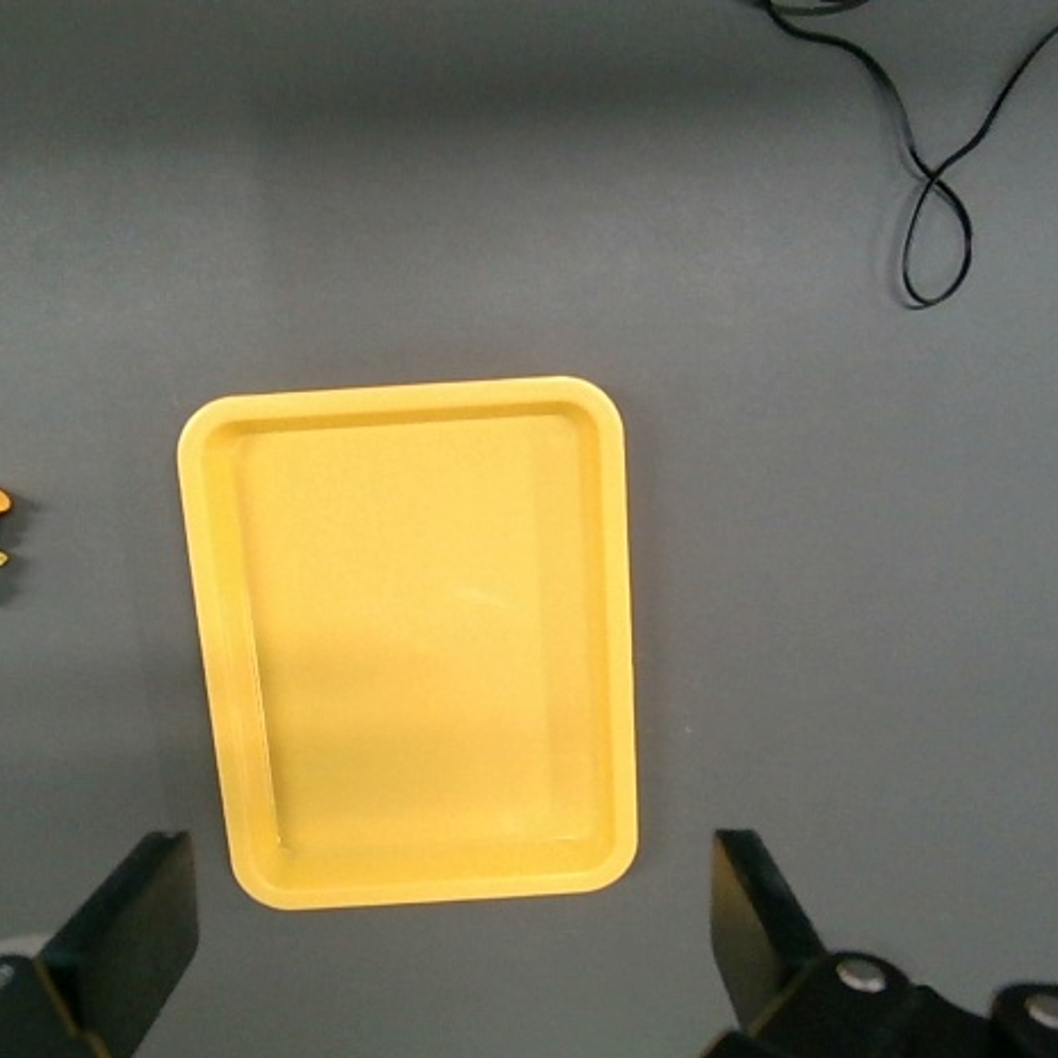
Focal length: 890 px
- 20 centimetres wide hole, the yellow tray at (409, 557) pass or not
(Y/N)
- N
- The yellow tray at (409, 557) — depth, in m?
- Roughly 0.564 metres
